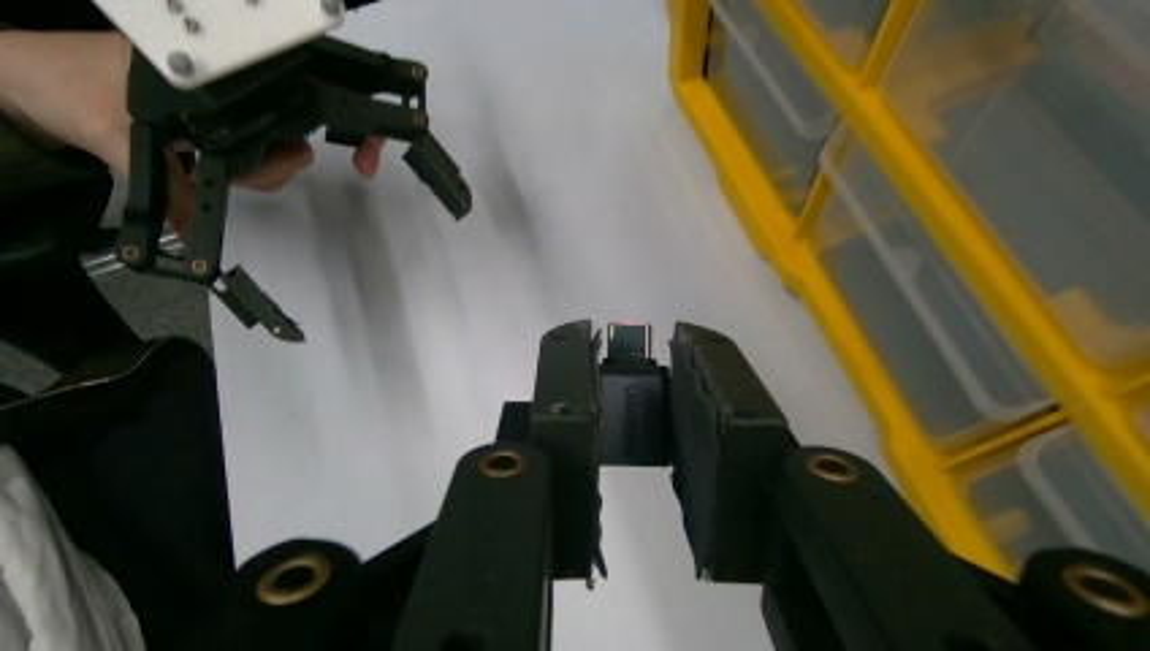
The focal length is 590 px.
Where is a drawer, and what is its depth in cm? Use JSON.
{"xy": [969, 386], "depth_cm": 18.5}
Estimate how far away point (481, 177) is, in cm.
35.7
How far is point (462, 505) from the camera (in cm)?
6.3
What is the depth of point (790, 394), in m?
0.29
